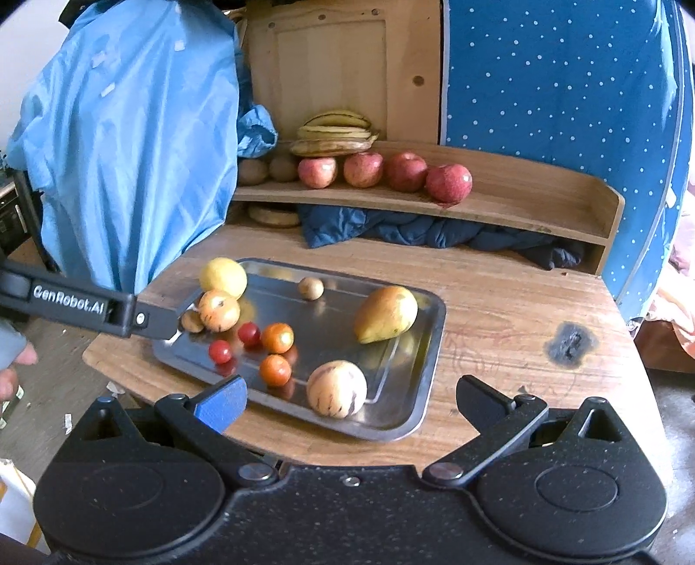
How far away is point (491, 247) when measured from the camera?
18.63 inches

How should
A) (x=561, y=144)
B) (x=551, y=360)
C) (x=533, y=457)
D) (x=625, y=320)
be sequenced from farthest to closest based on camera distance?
(x=625, y=320) > (x=561, y=144) > (x=551, y=360) > (x=533, y=457)

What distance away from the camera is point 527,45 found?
1.073 ft

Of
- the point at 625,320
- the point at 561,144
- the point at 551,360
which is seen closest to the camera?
the point at 551,360

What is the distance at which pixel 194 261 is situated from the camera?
1.564 ft

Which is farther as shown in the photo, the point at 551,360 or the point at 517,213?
the point at 517,213

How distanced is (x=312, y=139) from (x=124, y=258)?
357 millimetres

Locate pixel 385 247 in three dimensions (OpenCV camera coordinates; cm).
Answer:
(5.1, -7.8, 49.6)

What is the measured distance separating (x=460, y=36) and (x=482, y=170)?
0.24 meters

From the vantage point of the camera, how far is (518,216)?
43.5 centimetres

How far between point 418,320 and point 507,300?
0.13 metres

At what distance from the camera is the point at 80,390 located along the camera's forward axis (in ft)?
3.42

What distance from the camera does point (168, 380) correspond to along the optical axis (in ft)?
0.97

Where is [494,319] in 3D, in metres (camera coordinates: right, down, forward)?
(0.170, 0.025, 0.361)

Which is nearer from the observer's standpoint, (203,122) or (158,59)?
(158,59)

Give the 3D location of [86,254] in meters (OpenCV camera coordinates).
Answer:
(-0.412, -0.068, 0.375)

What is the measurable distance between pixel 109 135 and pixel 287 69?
1.109ft

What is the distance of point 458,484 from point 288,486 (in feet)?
0.11

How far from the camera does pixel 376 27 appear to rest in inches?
15.56

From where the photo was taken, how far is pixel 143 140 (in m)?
0.37

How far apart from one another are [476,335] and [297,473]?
323 mm

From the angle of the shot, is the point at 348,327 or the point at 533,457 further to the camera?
the point at 348,327

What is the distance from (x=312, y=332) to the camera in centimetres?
35.5
